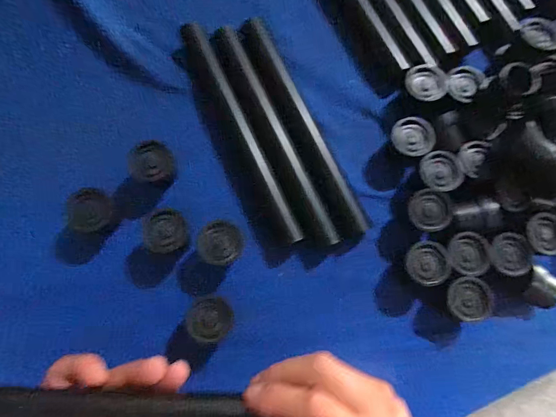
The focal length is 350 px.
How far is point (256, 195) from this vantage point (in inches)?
11.97

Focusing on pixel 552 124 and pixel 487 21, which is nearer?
pixel 552 124

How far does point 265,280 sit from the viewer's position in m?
0.301

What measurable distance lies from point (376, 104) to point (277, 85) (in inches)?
3.80

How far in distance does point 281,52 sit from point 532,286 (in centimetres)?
29.4

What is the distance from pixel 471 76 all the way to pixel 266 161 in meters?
0.201

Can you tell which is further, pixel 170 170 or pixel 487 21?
pixel 487 21

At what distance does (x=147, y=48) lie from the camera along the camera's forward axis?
32.8 centimetres

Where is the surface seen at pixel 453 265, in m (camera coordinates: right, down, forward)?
(0.141, 0.046, 0.284)

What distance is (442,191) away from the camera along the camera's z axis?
0.299 m

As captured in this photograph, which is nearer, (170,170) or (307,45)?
(170,170)

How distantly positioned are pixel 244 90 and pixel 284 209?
0.113 metres

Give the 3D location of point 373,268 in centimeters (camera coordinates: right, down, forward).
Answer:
(8.5, 5.3, 31.3)

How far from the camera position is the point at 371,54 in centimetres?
34.1

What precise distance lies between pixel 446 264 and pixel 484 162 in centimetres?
9.7

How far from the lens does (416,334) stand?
0.993 ft

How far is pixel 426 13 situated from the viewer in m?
0.346

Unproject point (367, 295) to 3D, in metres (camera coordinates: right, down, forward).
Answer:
(0.078, 0.076, 0.309)

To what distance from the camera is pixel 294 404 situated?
0.641ft

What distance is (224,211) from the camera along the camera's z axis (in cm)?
30.3

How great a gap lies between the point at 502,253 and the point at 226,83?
0.276 m
